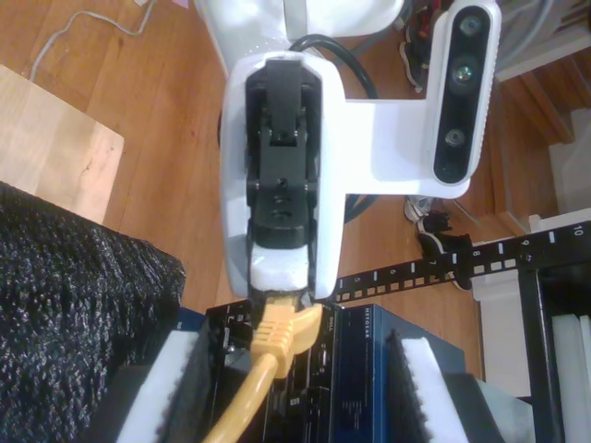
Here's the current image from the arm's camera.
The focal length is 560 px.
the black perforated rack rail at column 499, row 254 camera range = 49.4 cm.
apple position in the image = Not in view.
